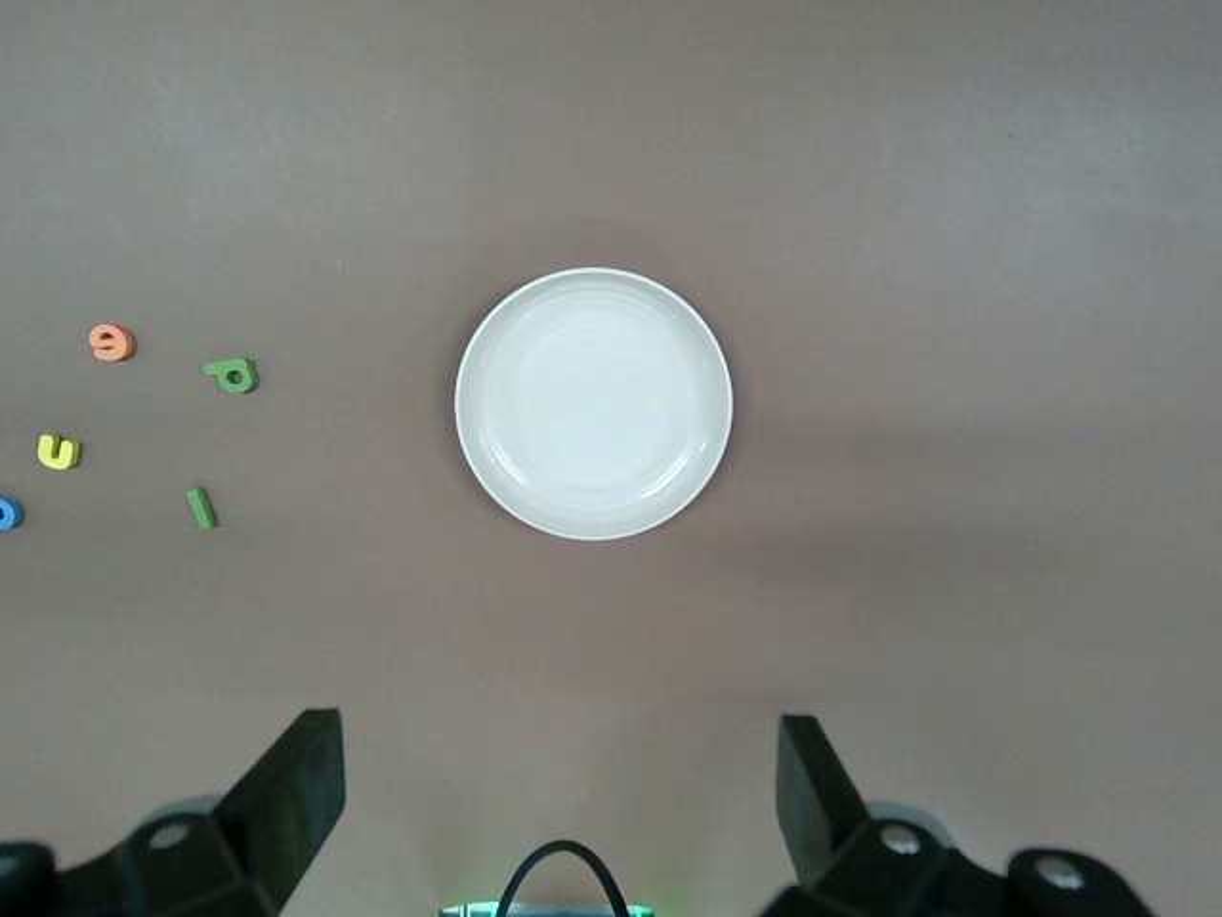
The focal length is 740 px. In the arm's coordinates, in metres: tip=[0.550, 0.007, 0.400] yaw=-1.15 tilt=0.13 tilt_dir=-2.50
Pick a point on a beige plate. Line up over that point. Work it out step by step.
Beige plate: at (594, 404)
Going straight down, the gripper lands at: (580, 415)
Gap right in the image ≈ 0.011 m
Gap up in the image ≈ 0.008 m
Image right, in the arm's axes = (cos(yaw), sin(yaw)) = (cos(-1.15), sin(-1.15)) = (0.408, -0.913)
Image up, in the arm's axes = (-sin(yaw), cos(yaw)) = (0.913, 0.408)
Move = gap right × image right + gap up × image up = 0.011 × (0.408, -0.913) + 0.008 × (0.913, 0.408) = (0.012, -0.007) m
Goal = tip + move = (0.550, 0.007) + (0.012, -0.007) = (0.562, 0.000) m
Distance to move = √(0.012² + (-0.007)²) = 0.014 m
Lined up already (within 0.02 m)? 0.014 < 0.02, so yes
